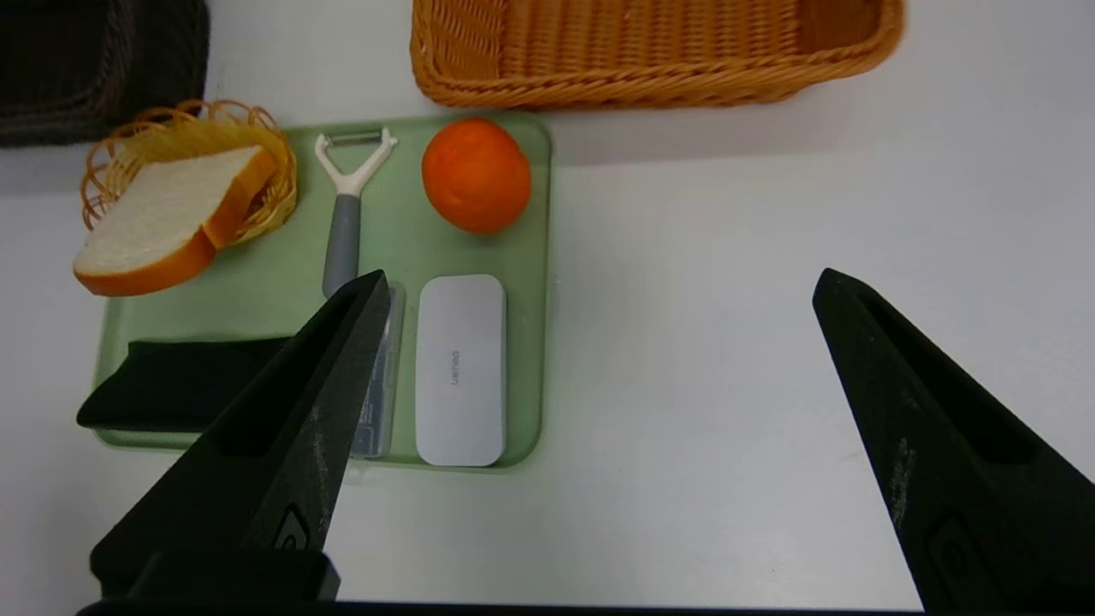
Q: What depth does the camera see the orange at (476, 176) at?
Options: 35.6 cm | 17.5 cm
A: 35.6 cm
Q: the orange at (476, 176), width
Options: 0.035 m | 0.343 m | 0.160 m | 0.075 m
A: 0.075 m
